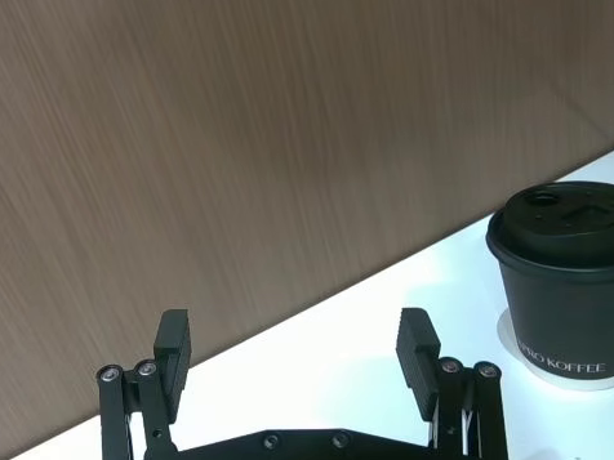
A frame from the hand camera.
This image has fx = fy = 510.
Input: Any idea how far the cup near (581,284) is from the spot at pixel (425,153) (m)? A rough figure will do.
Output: 0.22 m
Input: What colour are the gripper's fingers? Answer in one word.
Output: Black
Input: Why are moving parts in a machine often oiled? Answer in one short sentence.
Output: Oil reduces friction and wear between the parts.
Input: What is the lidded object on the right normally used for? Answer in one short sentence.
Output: It is normally used for holding a hot drink to take away.
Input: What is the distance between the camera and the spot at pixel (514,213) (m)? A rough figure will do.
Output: 0.30 m
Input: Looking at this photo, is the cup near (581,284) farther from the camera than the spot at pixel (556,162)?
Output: no
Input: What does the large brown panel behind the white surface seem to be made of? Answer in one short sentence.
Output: It seems to be made of wood or a wood-grain laminate.
